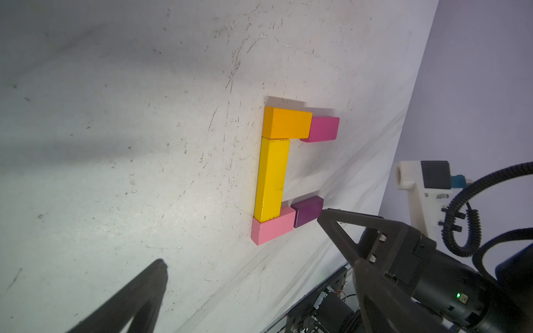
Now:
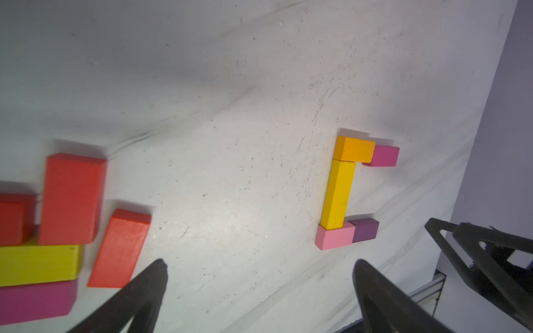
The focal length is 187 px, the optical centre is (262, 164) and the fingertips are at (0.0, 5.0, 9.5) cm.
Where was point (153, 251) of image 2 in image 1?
out of view
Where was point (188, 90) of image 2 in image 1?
out of view
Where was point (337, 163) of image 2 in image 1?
[266, 142]
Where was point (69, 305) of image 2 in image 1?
out of view
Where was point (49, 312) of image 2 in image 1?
out of view
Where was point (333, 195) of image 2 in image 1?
[264, 181]
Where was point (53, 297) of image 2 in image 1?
out of view
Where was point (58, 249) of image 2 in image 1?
out of view
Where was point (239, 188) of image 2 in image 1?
[114, 194]
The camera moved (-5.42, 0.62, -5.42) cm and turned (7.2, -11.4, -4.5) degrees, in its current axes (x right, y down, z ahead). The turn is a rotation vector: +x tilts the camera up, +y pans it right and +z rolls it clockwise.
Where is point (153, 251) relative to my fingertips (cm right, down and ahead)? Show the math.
In image 1: out of view, so can't triangulate
Depth ~ 17.9 cm
Right of the camera ~ -10.4 cm
Down from the camera ~ 7.8 cm
Offset = (right, down, depth) - fingertips = (-10.4, 7.8, 17.9) - (0.0, 5.0, 9.5) = (-10.4, 2.8, 8.4) cm
Between the fingers? no
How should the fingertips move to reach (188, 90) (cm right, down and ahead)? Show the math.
In image 1: out of view, so can't triangulate
Depth ~ 16.3 cm
Right of the camera ~ -6.5 cm
Down from the camera ~ -6.0 cm
Offset = (right, down, depth) - fingertips = (-6.5, -6.0, 16.3) - (0.0, 5.0, 9.5) = (-6.5, -11.0, 6.8) cm
Between the fingers? no
